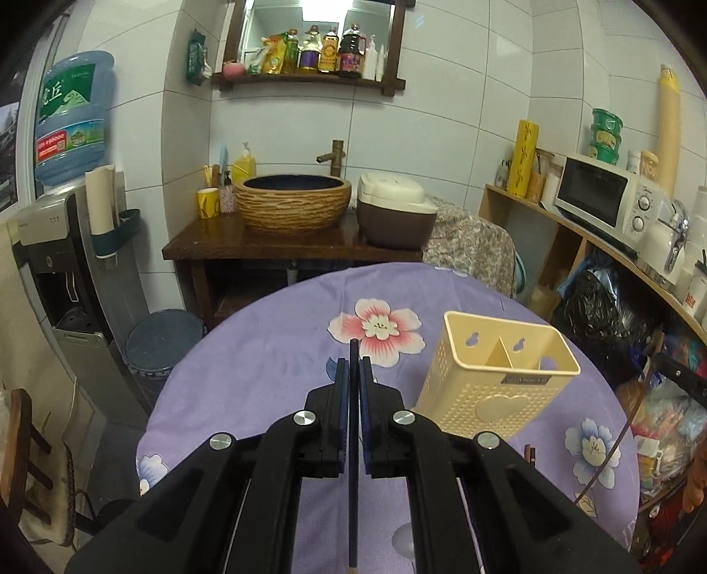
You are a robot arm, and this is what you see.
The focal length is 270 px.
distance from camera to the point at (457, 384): 200 mm
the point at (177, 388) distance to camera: 292 mm
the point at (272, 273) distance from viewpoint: 1111 mm
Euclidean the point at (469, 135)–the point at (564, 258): 703 mm
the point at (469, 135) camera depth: 1010 mm
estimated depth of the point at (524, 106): 914 mm
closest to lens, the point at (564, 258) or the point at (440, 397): the point at (440, 397)
